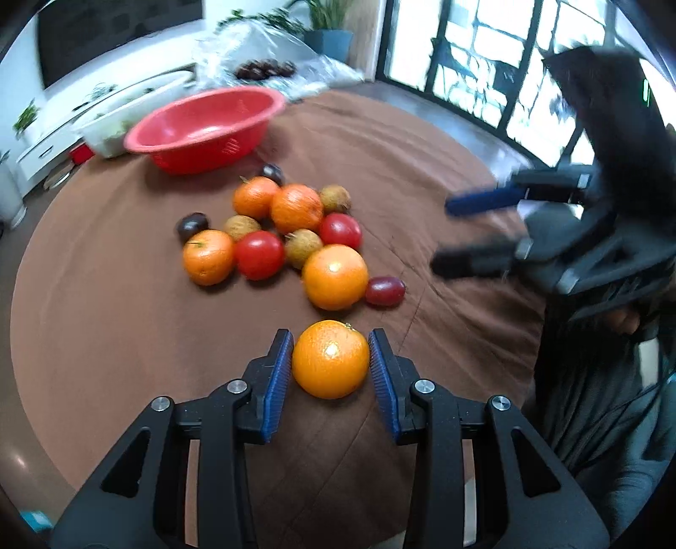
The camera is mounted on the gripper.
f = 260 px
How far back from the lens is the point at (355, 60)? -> 1922 mm
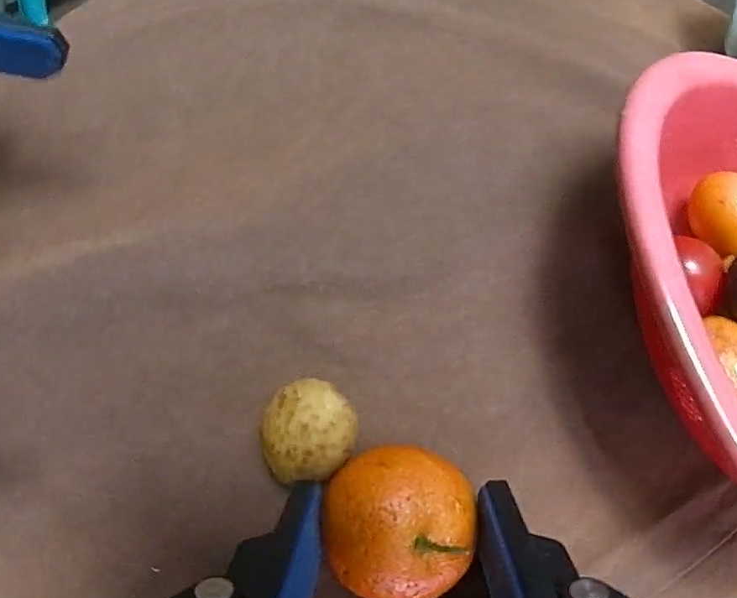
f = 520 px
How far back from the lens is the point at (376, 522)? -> 103 mm
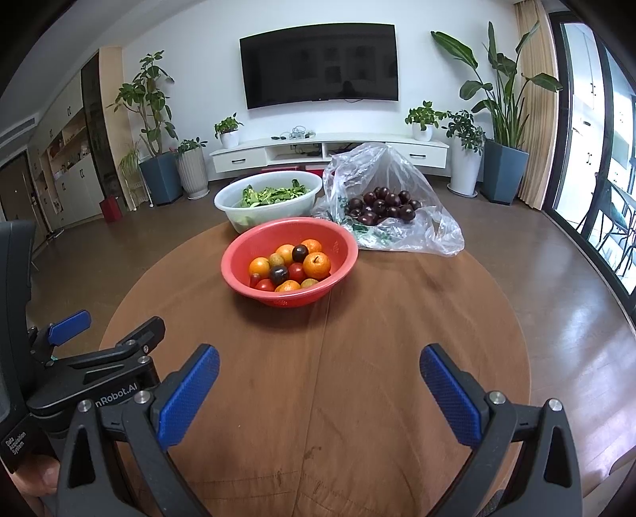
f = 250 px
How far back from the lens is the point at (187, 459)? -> 170 mm
